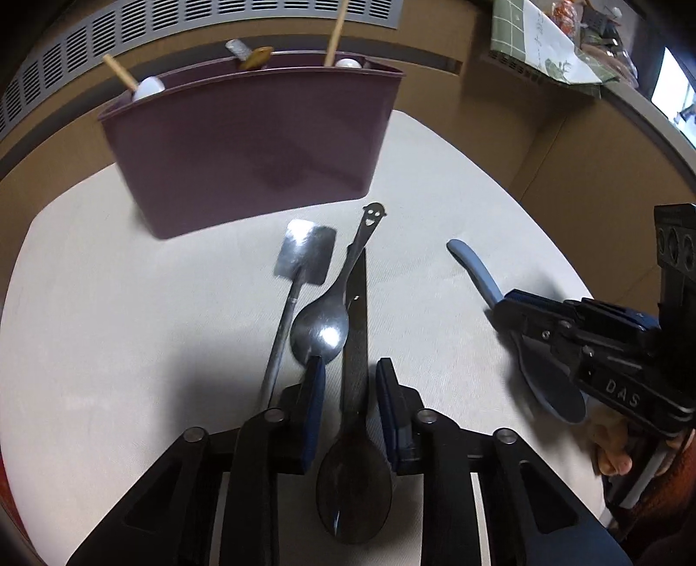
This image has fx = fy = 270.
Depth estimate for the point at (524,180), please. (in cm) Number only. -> 64.9
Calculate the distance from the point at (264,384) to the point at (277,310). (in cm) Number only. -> 4.1
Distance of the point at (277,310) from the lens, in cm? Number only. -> 14.2
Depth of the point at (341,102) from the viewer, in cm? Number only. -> 12.6
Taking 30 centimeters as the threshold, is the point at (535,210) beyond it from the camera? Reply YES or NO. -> YES
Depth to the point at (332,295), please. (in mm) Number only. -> 148
